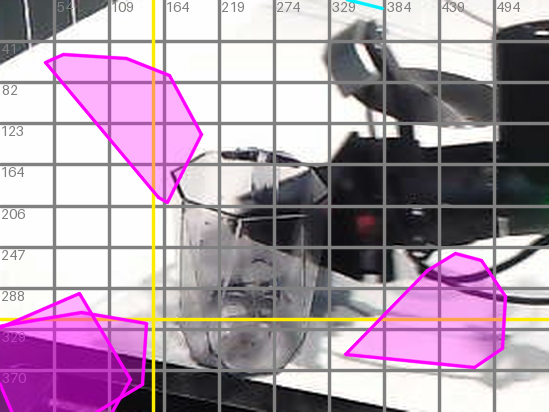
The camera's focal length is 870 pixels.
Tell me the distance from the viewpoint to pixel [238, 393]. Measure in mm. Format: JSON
{"answer_mm": 450}
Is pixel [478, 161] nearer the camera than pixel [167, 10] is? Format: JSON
{"answer": true}
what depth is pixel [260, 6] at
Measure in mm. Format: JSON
{"answer_mm": 1130}
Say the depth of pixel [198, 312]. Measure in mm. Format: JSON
{"answer_mm": 469}
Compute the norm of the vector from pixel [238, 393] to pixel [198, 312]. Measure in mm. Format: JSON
{"answer_mm": 49}
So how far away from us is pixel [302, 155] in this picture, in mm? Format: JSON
{"answer_mm": 737}
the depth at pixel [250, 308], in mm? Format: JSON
{"answer_mm": 461}
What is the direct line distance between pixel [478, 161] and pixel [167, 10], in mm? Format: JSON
{"answer_mm": 525}
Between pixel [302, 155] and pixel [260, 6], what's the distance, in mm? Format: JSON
{"answer_mm": 444}
